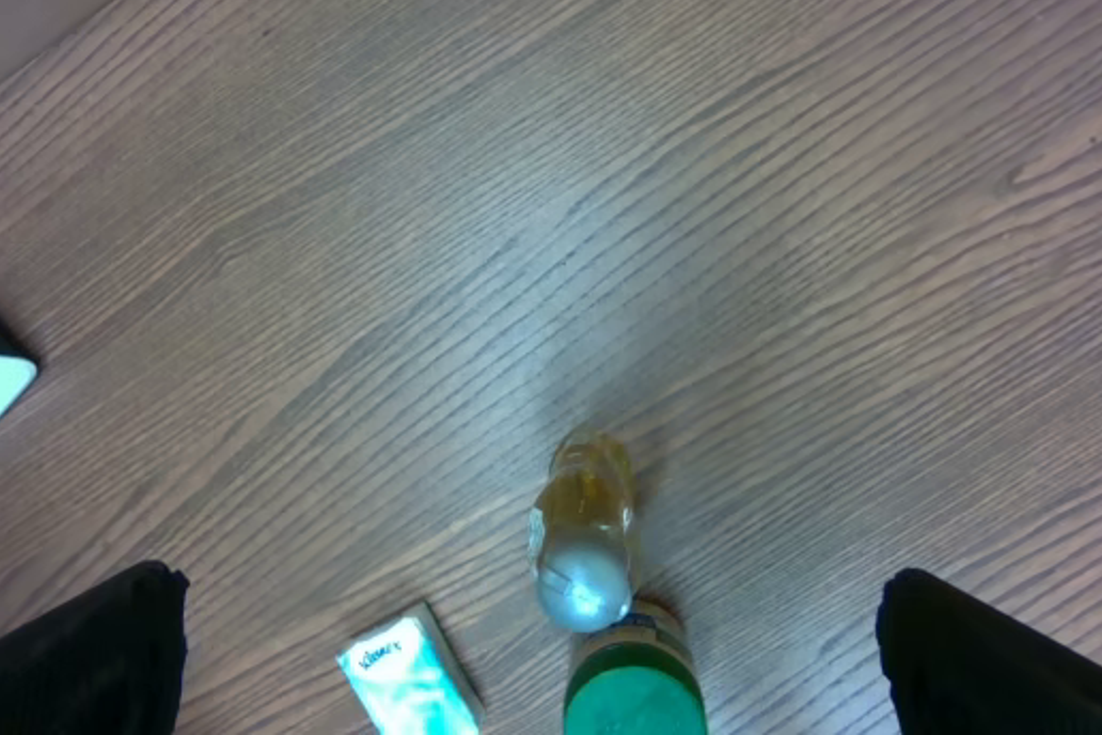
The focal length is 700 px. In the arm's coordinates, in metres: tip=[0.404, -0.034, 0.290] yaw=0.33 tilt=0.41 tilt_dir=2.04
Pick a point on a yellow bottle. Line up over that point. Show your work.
Yellow bottle: pixel (581, 552)
Where the gripper would land: (582, 400)
Offset right in the picture ≈ 0.003 m
Offset up in the picture ≈ -0.036 m
Picture right, in the arm's axes = (cos(yaw), sin(yaw)) = (cos(0.33), sin(0.33)) = (0.946, 0.324)
Picture up, in the arm's axes = (-sin(yaw), cos(yaw)) = (-0.324, 0.946)
Move = offset right * picture right + offset up * picture up = 0.003 * (0.946, 0.324) + (-0.036) * (-0.324, 0.946) = (0.015, -0.033) m
New position = tip + move = (0.404, -0.034) + (0.015, -0.033) = (0.419, -0.067) m
Length of the move = sqrt(0.015^2 + (-0.033)^2) = 0.036 m
Lined up already (within 0.02 m)? 0.036 >= 0.02, so no
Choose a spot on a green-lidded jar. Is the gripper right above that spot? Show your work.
Green-lidded jar: pixel (633, 695)
Where the gripper would land: (582, 400)
Offset right in the picture ≈ 0.025 m
Offset up in the picture ≈ -0.125 m
Picture right, in the arm's axes = (cos(yaw), sin(yaw)) = (cos(0.33), sin(0.33)) = (0.946, 0.324)
Picture up, in the arm's axes = (-sin(yaw), cos(yaw)) = (-0.324, 0.946)
Move = offset right * picture right + offset up * picture up = 0.025 * (0.946, 0.324) + (-0.125) * (-0.324, 0.946) = (0.064, -0.110) m
New position = tip + move = (0.404, -0.034) + (0.064, -0.110) = (0.468, -0.144) m
Length of the move = sqrt(0.064^2 + (-0.110)^2) = 0.127 m
Lined up (within 0.02 m)? 0.127 >= 0.02, so no
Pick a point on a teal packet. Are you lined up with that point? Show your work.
Teal packet: pixel (400, 667)
Where the gripper would land: (582, 400)
Offset right in the picture ≈ -0.098 m
Offset up in the picture ≈ -0.146 m
Picture right, in the arm's axes = (cos(yaw), sin(yaw)) = (cos(0.33), sin(0.33)) = (0.946, 0.324)
Picture up, in the arm's axes = (-sin(yaw), cos(yaw)) = (-0.324, 0.946)
Move = offset right * picture right + offset up * picture up = -0.098 * (0.946, 0.324) + (-0.146) * (-0.324, 0.946) = (-0.045, -0.170) m
New position = tip + move = (0.404, -0.034) + (-0.045, -0.170) = (0.359, -0.204) m
Length of the move = sqrt((-0.045)^2 + (-0.170)^2) = 0.176 m
Lined up (within 0.02 m)? 0.176 >= 0.02, so no
